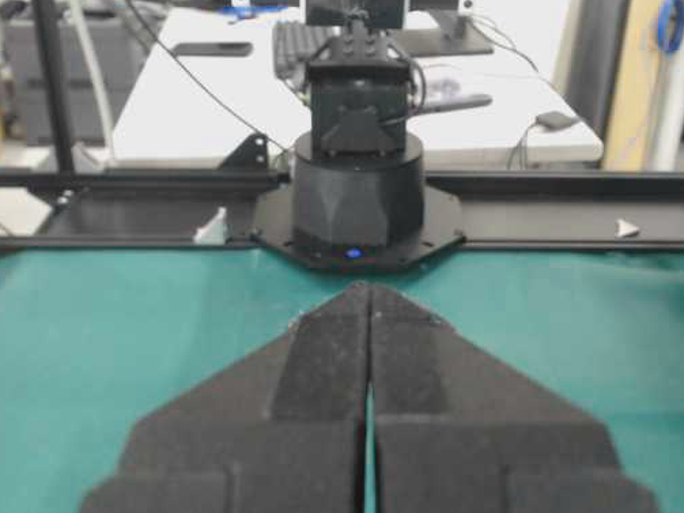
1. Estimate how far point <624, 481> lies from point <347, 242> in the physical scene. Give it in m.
Somewhere around 0.721m.
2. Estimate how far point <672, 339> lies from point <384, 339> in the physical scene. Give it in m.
Somewhere around 0.612m.
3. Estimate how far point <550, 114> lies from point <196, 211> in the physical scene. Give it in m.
Somewhere around 0.556m.
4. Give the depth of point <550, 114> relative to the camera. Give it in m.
About 1.217m.
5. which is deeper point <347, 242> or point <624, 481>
Point <347, 242>, by depth.
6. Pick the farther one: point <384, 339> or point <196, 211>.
The farther one is point <196, 211>.
